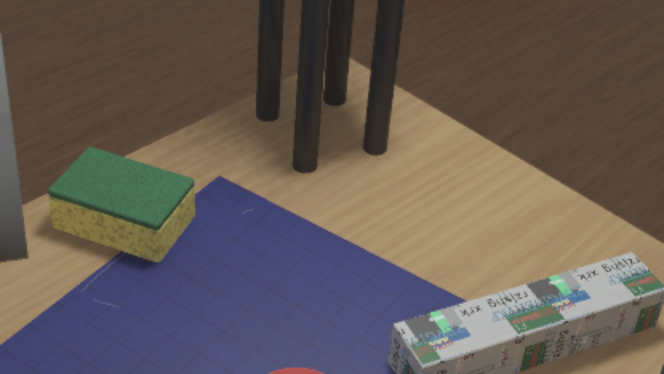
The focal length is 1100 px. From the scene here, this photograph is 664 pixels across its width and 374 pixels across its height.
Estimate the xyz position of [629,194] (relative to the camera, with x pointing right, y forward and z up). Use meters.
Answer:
(0.598, 2.245, -0.013)

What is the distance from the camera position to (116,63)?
2.490 metres

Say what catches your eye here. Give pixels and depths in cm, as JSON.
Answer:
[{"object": "box", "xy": [524, 326], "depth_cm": 73.7}, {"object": "sponge", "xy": [122, 203], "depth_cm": 80.3}]

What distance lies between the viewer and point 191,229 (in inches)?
33.23

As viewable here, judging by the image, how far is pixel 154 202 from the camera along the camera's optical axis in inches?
31.78

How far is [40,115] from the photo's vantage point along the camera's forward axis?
2.316m

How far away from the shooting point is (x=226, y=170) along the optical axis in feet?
2.966

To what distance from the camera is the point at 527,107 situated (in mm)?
2459

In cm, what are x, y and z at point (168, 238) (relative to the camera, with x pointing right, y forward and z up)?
(-12.0, 81.5, -3.8)

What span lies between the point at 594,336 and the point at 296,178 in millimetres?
269

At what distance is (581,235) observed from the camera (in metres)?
0.871

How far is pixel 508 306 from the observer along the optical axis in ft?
2.463
